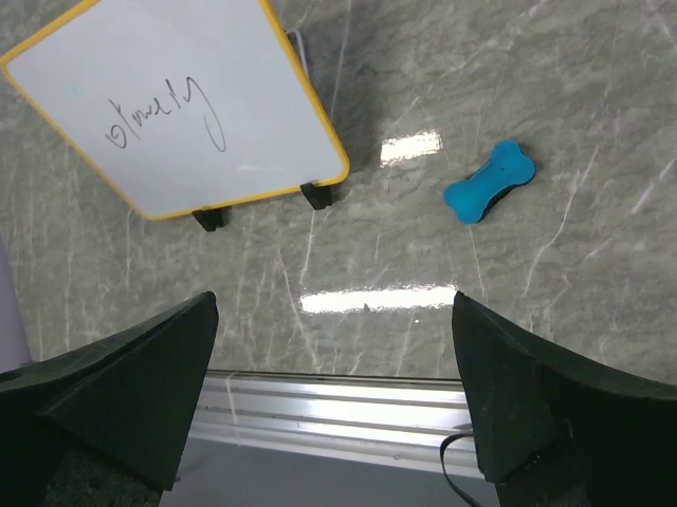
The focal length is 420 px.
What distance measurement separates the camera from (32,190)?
656 mm

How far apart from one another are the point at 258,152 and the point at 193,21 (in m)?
0.116

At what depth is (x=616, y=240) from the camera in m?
0.322

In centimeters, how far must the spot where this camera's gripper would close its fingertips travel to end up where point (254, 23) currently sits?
25.0

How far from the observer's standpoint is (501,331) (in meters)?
0.105

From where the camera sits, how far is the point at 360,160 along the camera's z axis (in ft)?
1.328

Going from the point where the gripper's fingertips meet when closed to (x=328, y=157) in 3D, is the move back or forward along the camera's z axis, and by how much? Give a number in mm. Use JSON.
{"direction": "forward", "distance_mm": 222}

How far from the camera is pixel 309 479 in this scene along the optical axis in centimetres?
49.8

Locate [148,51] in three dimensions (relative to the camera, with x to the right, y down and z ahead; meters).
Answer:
(-0.164, -0.166, 0.340)

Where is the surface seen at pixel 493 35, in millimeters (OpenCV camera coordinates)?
(120, -177, 337)

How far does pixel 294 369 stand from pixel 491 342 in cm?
40.3

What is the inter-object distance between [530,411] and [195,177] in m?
0.419

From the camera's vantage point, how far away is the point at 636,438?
54 millimetres

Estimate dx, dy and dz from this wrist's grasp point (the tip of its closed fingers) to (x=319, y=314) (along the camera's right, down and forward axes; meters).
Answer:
(-0.024, 0.050, 0.304)

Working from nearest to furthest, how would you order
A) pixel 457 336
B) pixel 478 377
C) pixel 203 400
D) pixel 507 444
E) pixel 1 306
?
pixel 507 444, pixel 478 377, pixel 457 336, pixel 203 400, pixel 1 306

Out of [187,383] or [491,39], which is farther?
[491,39]

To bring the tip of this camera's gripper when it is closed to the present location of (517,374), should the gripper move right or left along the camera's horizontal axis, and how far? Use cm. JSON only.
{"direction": "right", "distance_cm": 4.3}

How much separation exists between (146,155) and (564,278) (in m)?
0.419

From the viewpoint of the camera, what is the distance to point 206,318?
139 mm

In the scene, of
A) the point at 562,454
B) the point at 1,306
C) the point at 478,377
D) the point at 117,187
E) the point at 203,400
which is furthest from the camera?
the point at 1,306

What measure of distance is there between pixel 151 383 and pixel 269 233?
1.216 feet

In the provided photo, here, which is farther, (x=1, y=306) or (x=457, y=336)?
(x=1, y=306)

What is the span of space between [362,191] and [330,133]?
7.6 centimetres

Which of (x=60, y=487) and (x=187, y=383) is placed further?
(x=187, y=383)

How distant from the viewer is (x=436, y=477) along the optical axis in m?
0.422

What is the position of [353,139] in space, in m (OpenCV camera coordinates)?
(0.007, -0.109, 0.404)

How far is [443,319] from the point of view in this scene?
0.393 meters
